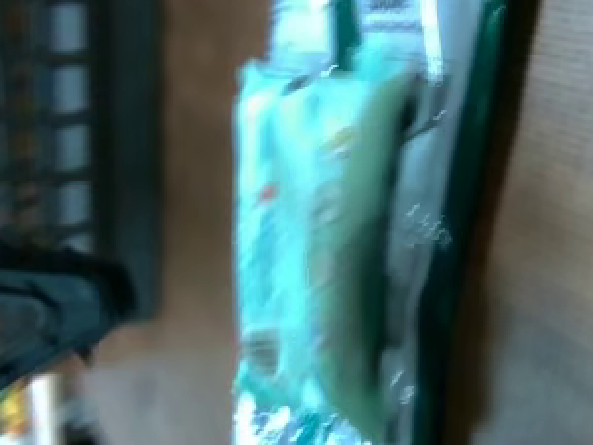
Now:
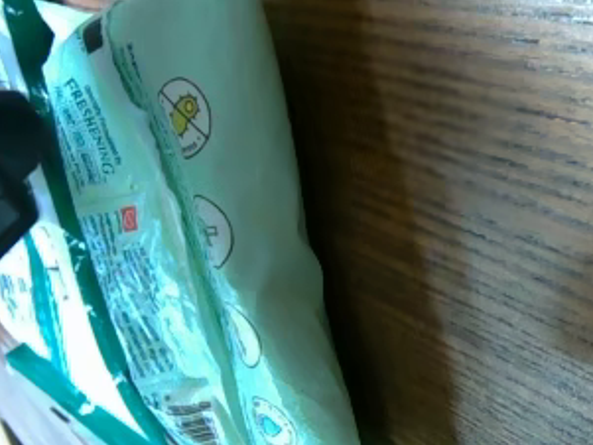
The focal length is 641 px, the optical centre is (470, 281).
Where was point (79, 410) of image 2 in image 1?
out of view
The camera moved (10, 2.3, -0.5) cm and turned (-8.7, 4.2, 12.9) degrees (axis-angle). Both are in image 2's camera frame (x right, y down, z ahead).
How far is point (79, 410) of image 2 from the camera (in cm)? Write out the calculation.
Same point in image 1: out of view, so can't triangulate
Depth by eye ≈ 29.3 cm
